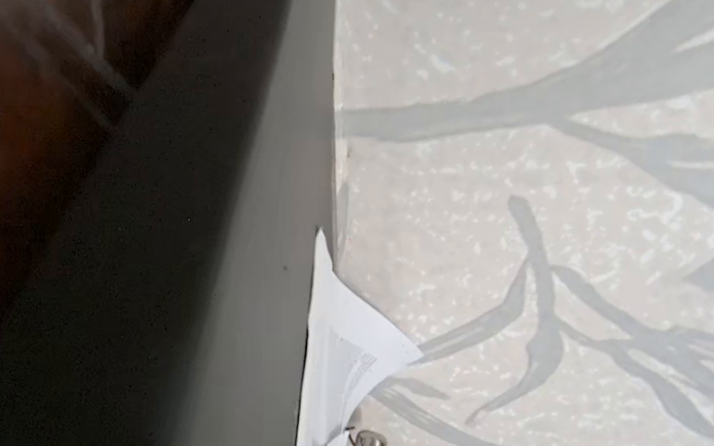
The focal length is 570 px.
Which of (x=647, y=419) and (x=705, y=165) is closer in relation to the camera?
(x=705, y=165)

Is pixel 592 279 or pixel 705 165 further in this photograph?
pixel 592 279

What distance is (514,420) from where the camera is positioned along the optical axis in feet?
1.832

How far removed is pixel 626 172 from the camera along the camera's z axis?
0.456m

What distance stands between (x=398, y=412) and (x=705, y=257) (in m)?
0.255

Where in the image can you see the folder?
(142, 345)

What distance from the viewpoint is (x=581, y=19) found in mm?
418

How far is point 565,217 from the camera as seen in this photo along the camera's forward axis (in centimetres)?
47.2

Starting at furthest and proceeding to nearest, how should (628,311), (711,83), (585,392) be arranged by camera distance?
(585,392) > (628,311) > (711,83)

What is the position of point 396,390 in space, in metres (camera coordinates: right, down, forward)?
(0.034, 0.149, 0.551)

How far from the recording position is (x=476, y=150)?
0.454 meters

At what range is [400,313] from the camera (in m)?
0.515

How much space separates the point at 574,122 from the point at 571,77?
28mm

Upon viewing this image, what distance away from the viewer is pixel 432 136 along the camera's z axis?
45.1cm

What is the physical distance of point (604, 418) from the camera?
0.549 metres

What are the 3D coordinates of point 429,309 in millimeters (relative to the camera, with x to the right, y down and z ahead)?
(57, 70, 512)

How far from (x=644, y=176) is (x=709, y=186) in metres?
0.039

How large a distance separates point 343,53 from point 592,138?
173 mm
